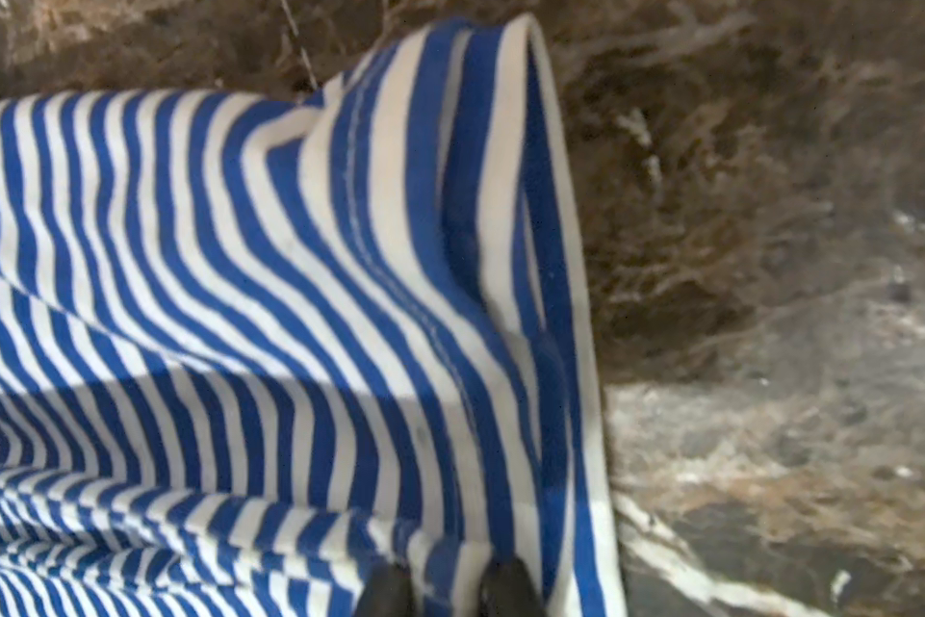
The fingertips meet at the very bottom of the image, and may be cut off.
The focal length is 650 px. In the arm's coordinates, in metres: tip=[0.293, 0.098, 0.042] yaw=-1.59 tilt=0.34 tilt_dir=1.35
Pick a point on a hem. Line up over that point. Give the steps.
Hem: at (547, 353)
Spot straight below the gripper: (451, 597)
Offset right in the picture ≈ 0.008 m
Offset up in the picture ≈ 0.024 m
Picture right, in the arm's axes = (cos(yaw), sin(yaw)) = (cos(-1.59), sin(-1.59)) = (-0.019, -1.000)
Picture up, in the arm's axes = (-sin(yaw), cos(yaw)) = (1.000, -0.019)
Move = offset right * picture right + offset up * picture up = 0.008 * (-0.019, -1.000) + 0.024 * (1.000, -0.019) = (0.024, -0.008) m
New position = tip + move = (0.293, 0.098) + (0.024, -0.008) = (0.317, 0.090) m
Length of the move = sqrt(0.024^2 + (-0.008)^2) = 0.025 m
Lined up before the move (within 0.02 m)? 0.025 >= 0.02, so no
